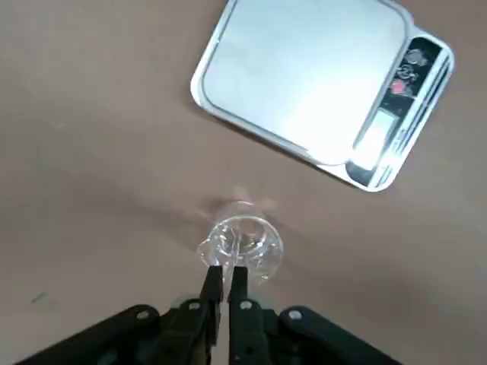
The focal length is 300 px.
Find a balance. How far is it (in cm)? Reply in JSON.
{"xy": [304, 84], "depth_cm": 24.4}
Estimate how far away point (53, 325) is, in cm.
29.9
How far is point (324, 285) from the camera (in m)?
0.306
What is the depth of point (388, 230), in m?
0.301
